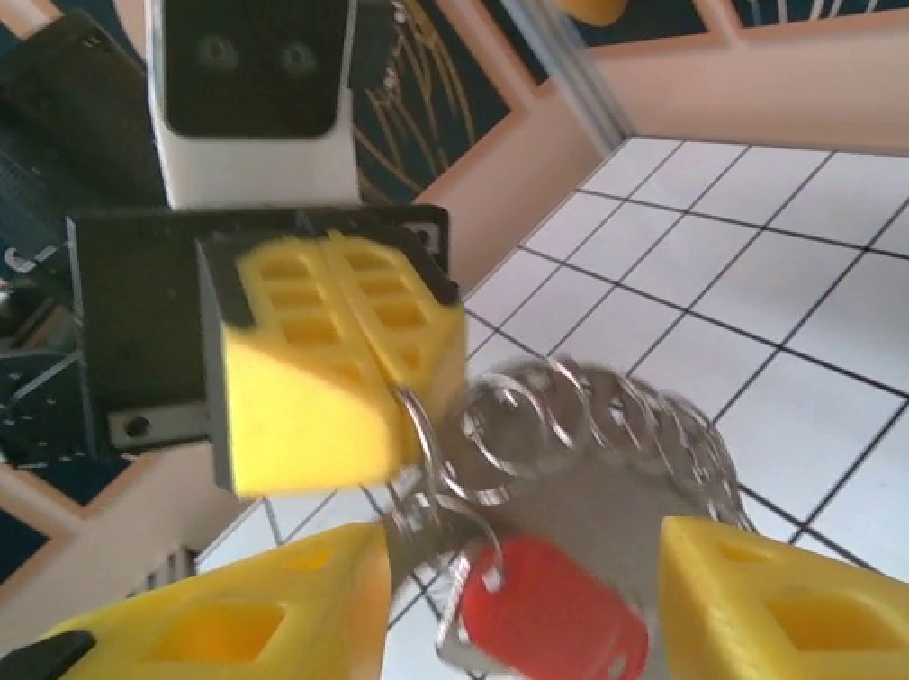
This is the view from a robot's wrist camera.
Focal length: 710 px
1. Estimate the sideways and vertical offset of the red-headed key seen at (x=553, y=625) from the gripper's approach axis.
0.2 in to the right, 1.3 in down
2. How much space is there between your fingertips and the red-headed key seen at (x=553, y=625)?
Approx. 1.5 in
